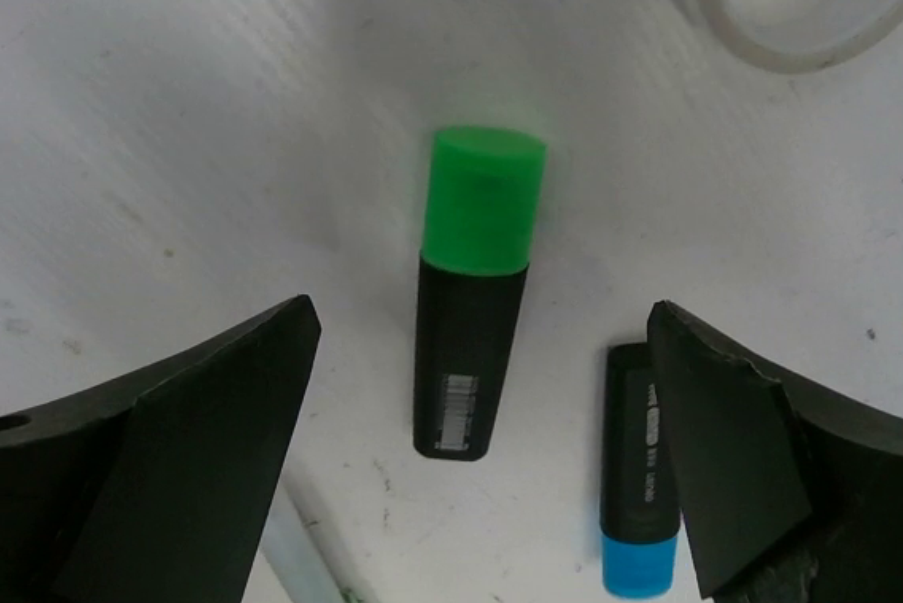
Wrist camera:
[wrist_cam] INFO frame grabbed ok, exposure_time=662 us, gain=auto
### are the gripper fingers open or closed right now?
The gripper fingers are open.

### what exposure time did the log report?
662 us

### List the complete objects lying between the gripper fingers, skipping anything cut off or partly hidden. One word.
Highlighter

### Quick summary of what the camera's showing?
Two black gripper fingers reach over a scuffed whitish surface with two black-bodied markers, one capped green and one capped blue, plus a pale strip and part of a pale ring at the edges.

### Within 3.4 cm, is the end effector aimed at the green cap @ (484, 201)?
yes

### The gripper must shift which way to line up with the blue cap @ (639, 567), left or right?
right

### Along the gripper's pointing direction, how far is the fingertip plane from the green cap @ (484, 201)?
1.5 cm

